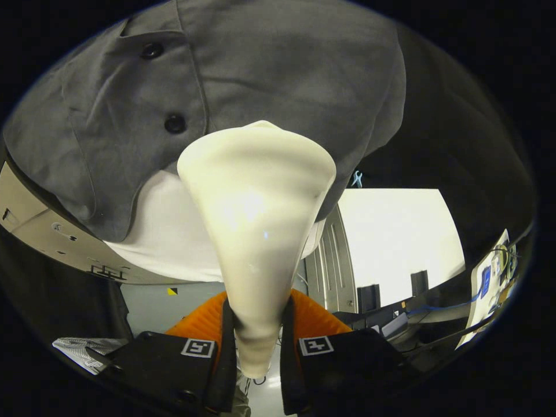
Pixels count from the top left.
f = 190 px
The distance from the camera to pixel column 244, row 308 comes out to 9.8 cm.
The range from the camera to pixel column 253, row 306 is 9.7 cm.
Pixel column 313, row 323 lies at roughly 8.2 cm from the camera.
Pixel column 244, row 308 and pixel column 226, row 317 are 1.4 cm apart.
Looking through the camera, pixel column 325, row 315 is about 9.0 cm away.
Measured point to point, pixel column 313, row 323 and pixel column 282, row 309 are 2.8 cm apart.
The camera is separated from pixel column 282, row 309 by 10.4 cm.
